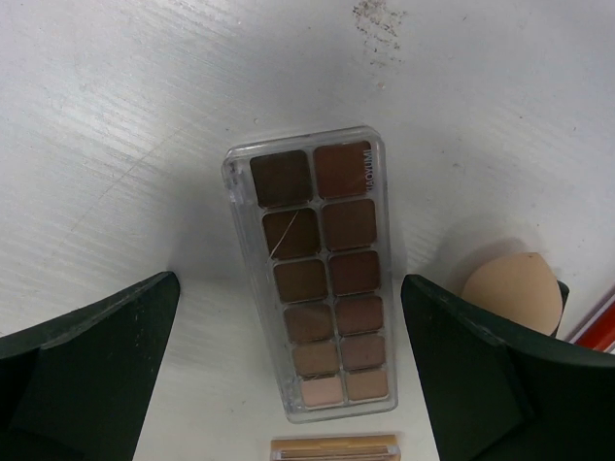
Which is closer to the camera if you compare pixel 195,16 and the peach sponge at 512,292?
The closer one is pixel 195,16.
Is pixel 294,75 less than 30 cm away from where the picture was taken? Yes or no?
Yes
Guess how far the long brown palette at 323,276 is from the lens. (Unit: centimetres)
Roughly 14.5 cm from the viewpoint.
